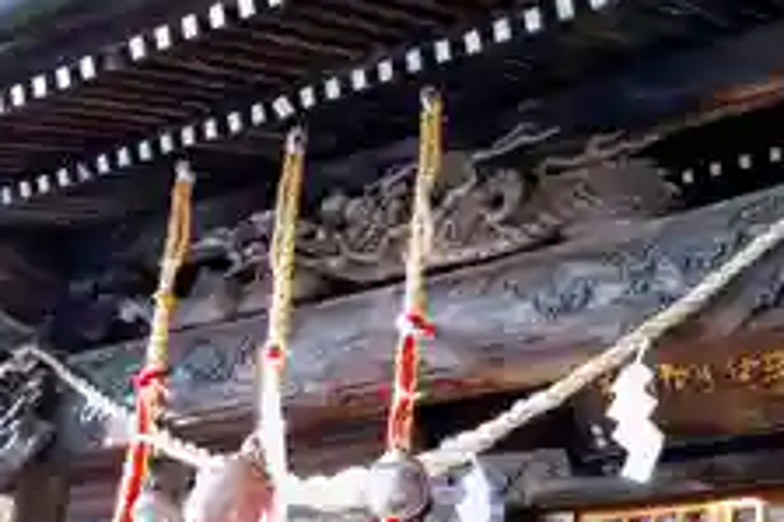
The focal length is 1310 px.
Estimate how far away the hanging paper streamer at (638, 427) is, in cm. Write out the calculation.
Edges: (625, 365), (644, 483)
Physical span ~ 37.2 cm
Span in the image = sqrt((644 - 625)**2 + (483 - 365)**2) = 120 px
Depth = focal length * physical span / span in the image = 1310 * 37.2 / 120 = 406.1 cm
